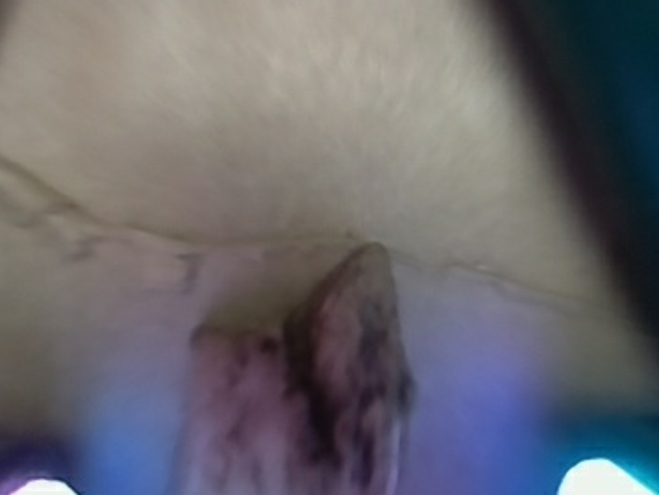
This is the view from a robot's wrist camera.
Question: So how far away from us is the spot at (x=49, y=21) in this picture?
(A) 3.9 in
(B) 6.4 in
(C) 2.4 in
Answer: (C) 2.4 in

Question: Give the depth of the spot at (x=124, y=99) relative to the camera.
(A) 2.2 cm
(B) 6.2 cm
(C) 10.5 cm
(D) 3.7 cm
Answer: (B) 6.2 cm

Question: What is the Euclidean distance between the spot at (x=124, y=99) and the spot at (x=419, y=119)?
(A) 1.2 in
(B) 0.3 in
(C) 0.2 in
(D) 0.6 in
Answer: (A) 1.2 in

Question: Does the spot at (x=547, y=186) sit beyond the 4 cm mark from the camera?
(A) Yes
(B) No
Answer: (A) Yes

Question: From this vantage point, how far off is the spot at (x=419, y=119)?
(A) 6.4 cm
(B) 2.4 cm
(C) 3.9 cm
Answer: (A) 6.4 cm

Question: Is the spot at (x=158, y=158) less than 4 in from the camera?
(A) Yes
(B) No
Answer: (A) Yes

